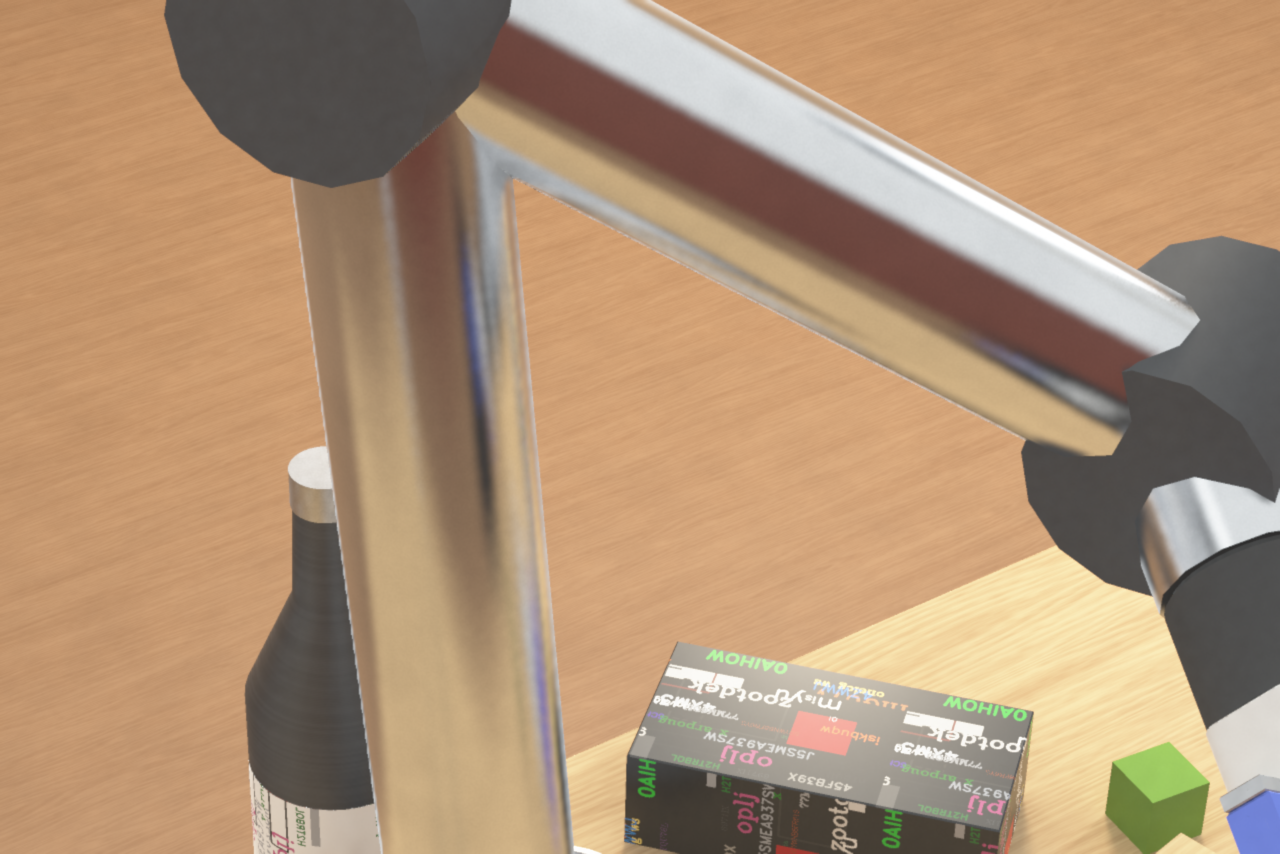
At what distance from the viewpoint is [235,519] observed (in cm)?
277.5

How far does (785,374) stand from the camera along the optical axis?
2986 mm

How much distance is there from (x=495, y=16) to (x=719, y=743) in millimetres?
613

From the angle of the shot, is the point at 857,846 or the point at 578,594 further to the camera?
the point at 578,594

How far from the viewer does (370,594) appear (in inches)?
43.14

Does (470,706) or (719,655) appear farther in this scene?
(719,655)

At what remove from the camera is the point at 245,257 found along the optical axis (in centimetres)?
313.6

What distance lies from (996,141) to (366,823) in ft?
7.025

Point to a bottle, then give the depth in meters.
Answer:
(310, 696), 1.306 meters

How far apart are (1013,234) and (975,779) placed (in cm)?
48.1

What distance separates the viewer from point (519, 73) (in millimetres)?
989

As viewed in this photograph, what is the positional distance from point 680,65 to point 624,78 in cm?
2.2

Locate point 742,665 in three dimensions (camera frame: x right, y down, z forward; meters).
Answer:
(0.051, 0.119, 1.565)

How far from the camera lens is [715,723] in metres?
1.527

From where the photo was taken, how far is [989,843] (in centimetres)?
147.4

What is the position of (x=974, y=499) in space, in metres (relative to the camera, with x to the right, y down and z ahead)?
(0.301, 0.065, 2.827)

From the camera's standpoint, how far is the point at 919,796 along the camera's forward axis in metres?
1.487

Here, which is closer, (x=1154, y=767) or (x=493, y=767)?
(x=493, y=767)
